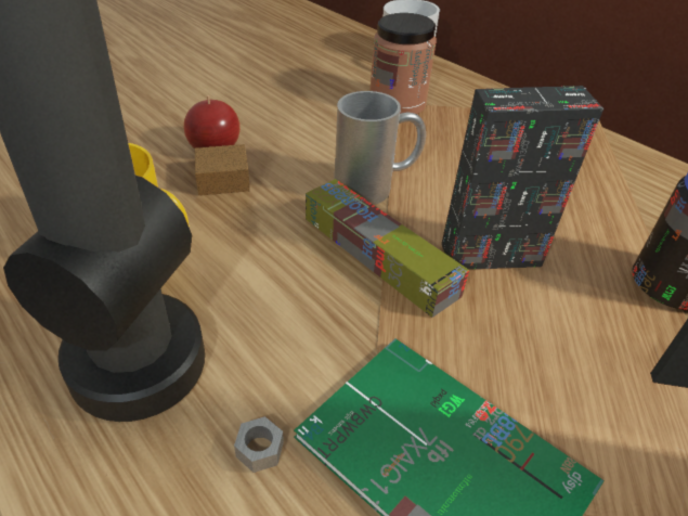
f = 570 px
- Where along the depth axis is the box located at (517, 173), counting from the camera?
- The box located at (517, 173) sits about 509 mm away.
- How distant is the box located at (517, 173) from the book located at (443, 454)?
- ~244 mm
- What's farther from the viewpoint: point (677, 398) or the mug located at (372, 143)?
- The mug located at (372, 143) is further.
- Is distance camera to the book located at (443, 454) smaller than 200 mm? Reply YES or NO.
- NO
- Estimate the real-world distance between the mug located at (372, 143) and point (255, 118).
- Straight line: 258 mm.
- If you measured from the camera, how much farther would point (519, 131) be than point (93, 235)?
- 140 mm behind.
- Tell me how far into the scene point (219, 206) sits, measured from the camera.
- 644 mm.
